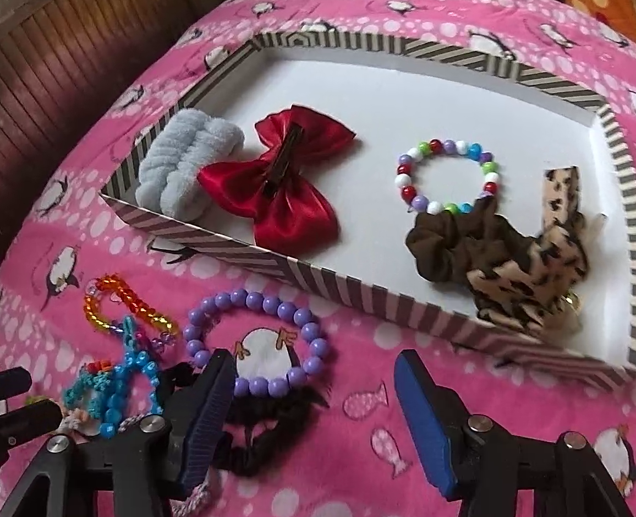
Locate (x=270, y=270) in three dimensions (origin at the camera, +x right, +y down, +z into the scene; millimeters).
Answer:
(-23, 6, 168)

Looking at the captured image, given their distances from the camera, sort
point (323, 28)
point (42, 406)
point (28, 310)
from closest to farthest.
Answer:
point (42, 406) < point (28, 310) < point (323, 28)

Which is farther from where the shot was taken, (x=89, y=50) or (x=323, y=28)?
(x=89, y=50)

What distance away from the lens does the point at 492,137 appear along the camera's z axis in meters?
0.212

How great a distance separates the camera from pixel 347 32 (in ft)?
0.832

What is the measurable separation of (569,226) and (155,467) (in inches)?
7.63

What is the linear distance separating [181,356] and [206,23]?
45.8 cm

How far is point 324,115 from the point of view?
21.7 centimetres

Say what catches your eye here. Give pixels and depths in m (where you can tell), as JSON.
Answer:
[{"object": "leopard bow", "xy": [537, 266], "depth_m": 0.091}, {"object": "purple bead bracelet", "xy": [258, 340]}, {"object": "red bow", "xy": [289, 178], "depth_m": 0.194}, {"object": "multicolour bracelet", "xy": [449, 178]}, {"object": "brown scrunchie", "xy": [466, 244], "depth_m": 0.152}, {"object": "black scrunchie", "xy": [267, 431], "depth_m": 0.135}]

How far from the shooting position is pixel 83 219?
0.776ft

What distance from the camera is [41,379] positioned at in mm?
168

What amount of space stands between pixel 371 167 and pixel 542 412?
0.173 metres

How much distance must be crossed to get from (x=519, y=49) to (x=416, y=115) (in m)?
0.181

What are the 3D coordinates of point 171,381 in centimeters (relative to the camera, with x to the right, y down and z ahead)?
(-7.0, 5.8, 14.4)

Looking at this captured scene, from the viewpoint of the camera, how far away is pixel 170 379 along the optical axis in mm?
144

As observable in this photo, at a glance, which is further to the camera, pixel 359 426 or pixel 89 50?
pixel 89 50

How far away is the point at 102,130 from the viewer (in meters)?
0.296

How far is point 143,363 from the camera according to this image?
0.528 ft
